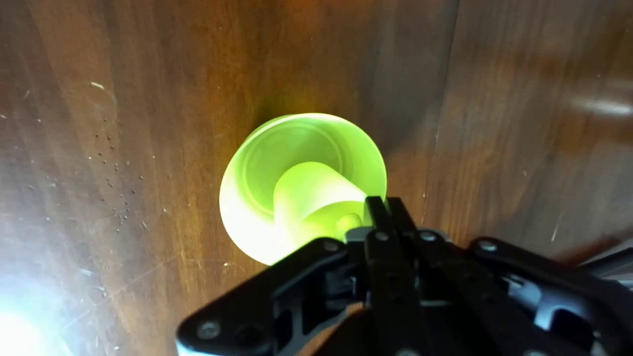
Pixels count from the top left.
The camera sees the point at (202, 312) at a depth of 9.1 cm.
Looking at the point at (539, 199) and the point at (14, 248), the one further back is the point at (539, 199).
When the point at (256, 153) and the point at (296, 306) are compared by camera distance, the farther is the point at (256, 153).
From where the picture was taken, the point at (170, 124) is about 25.4 cm away.
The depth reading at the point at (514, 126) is 34.0 cm.
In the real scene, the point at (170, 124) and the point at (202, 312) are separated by 19.3 cm, point to point.
